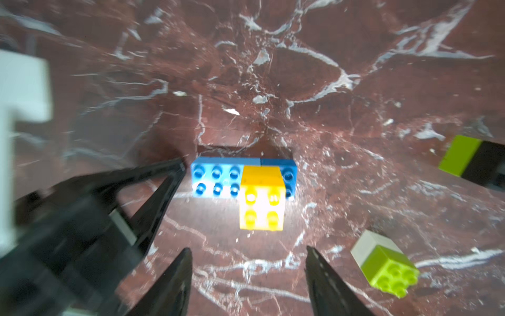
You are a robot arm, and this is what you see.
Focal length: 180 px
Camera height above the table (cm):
16.8
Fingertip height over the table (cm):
9.3
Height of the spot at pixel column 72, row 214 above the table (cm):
9.9
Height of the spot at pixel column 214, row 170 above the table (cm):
2.3
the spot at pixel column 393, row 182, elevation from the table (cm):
0.0
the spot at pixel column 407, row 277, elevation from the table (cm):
4.2
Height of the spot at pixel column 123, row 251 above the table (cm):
7.8
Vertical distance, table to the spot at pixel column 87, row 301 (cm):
11.0
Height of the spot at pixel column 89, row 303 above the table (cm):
10.9
